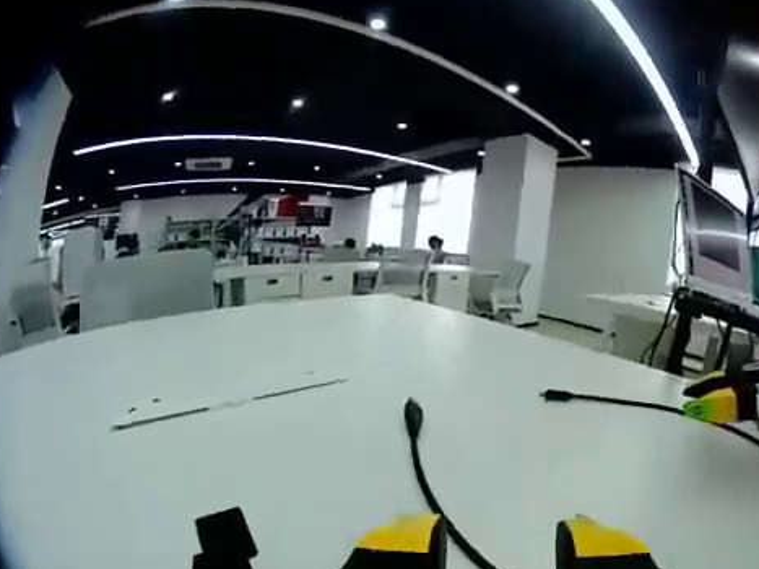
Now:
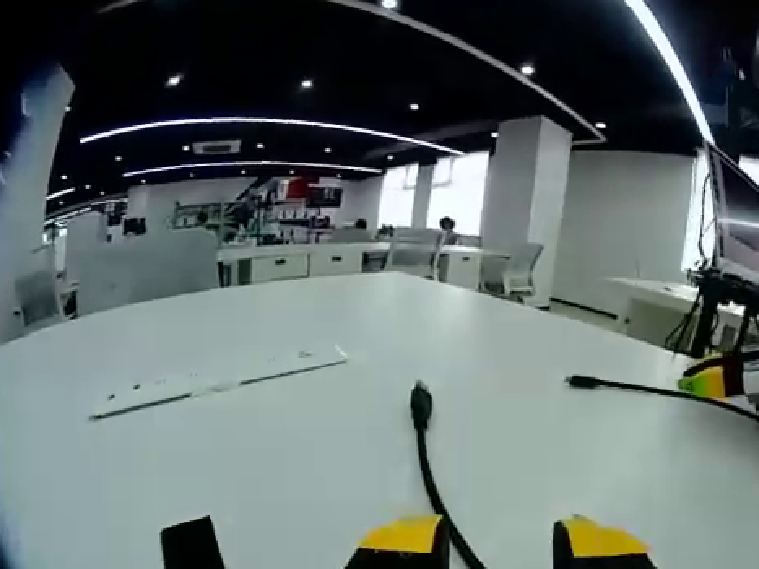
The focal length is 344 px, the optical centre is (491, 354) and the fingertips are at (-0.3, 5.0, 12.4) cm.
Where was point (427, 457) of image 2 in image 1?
[420, 463]
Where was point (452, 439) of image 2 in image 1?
[444, 448]
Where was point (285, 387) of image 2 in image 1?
[291, 404]
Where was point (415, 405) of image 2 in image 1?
[408, 418]
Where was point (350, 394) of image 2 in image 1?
[349, 410]
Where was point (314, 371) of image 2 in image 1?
[319, 389]
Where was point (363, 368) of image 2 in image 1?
[360, 386]
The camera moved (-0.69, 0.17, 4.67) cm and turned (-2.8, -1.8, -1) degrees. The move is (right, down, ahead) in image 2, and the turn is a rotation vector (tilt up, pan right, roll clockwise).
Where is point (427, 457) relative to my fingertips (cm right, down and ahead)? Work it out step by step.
Match in image 1: (420, 463)
Lens distortion: too large to triangulate
Estimated depth ≈ 20.5 cm
Right of the camera ≈ -4.0 cm
Down from the camera ≈ 6.4 cm
From the fingertips = (right, down, depth) − fingertips = (-4.0, 6.4, 20.5) − (-0.3, 5.0, 12.4) = (-3.7, 1.4, 8.1) cm
Would the fingertips close on that exact spot? no
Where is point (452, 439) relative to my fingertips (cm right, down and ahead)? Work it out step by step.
Match in image 1: (444, 448)
Lens distortion: too large to triangulate
Estimated depth ≈ 23.7 cm
Right of the camera = (x − centre x) × depth / focal length = (452 − 491) × 23.7 / 344 = -2.7 cm
Down from the camera = (y − centre y) × depth / focal length = (439 − 354) × 23.7 / 344 = 5.9 cm
From the fingertips = (right, down, depth) − fingertips = (-2.7, 5.9, 23.7) − (-0.3, 5.0, 12.4) = (-2.4, 0.9, 11.3) cm
Would the fingertips close on that exact spot? no
